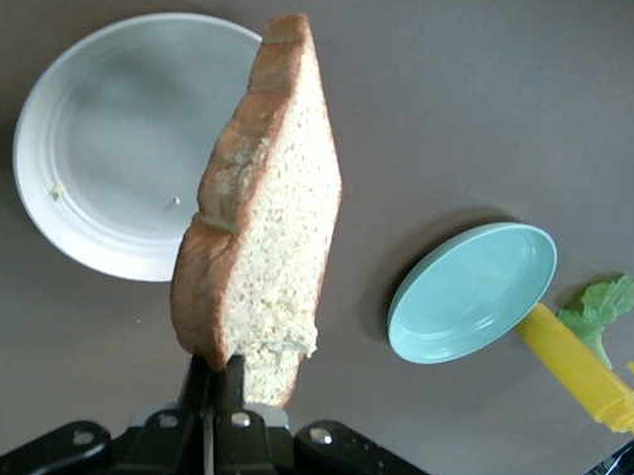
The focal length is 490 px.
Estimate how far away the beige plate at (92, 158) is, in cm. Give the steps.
Physical size ≈ 17.3 cm
Edges: (71, 257), (167, 14)
Size in pixels = sqrt((167 - 71)^2 + (257 - 14)^2) = 261 px
Distance from the camera = focal length * physical size / size in pixels = 490 * 17.3 / 261 = 32.5 cm
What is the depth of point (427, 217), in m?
0.45
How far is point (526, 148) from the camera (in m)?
0.44
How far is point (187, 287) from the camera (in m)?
0.14
